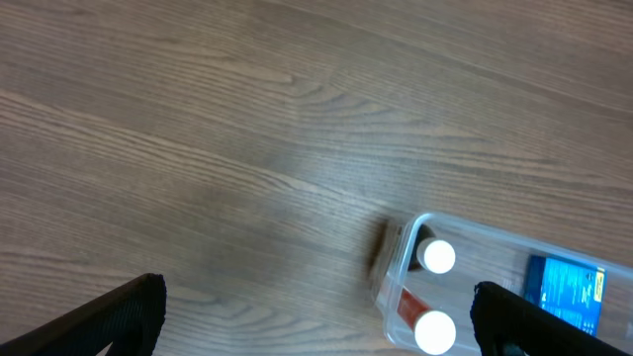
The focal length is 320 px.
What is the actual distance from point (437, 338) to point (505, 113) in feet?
1.052

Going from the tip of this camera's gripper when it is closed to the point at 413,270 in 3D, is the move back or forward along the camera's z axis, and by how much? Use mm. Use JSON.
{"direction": "forward", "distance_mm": 255}

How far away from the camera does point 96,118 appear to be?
37.7 centimetres

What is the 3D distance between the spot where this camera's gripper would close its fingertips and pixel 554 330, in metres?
0.058

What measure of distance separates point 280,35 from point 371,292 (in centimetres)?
34.4

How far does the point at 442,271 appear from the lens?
292 mm

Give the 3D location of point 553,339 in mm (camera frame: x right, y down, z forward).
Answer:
(47, 32, 64)

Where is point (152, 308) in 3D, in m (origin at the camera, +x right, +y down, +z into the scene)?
(-0.046, 0.036, 0.089)

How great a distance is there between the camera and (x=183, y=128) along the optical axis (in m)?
0.387

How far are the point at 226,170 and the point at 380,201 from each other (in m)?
0.195

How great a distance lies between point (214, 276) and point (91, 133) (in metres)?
0.223

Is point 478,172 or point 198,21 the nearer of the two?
point 198,21

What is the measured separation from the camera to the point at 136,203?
14.80 inches

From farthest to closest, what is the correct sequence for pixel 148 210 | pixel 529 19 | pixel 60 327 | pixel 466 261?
1. pixel 529 19
2. pixel 466 261
3. pixel 148 210
4. pixel 60 327

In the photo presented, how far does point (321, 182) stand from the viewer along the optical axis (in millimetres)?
401

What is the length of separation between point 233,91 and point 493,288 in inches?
14.63

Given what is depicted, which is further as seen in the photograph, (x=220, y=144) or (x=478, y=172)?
(x=478, y=172)

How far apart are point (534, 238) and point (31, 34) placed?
68.0cm

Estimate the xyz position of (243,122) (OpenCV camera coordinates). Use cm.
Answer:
(-9.1, -7.0, 39.5)

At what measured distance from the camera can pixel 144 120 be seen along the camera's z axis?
0.383 metres

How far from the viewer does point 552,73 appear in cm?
44.5

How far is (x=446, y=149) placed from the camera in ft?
1.382

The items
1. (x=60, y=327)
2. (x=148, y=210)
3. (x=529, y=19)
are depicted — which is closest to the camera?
(x=60, y=327)

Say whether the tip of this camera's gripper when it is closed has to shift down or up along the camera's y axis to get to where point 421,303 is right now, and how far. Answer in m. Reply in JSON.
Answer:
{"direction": "down", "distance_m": 0.079}

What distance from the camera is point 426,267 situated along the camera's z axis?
293mm

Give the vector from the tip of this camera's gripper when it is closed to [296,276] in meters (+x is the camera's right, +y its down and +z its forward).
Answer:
(-0.026, 0.085, 0.295)

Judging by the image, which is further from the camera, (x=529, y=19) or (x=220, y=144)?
(x=529, y=19)
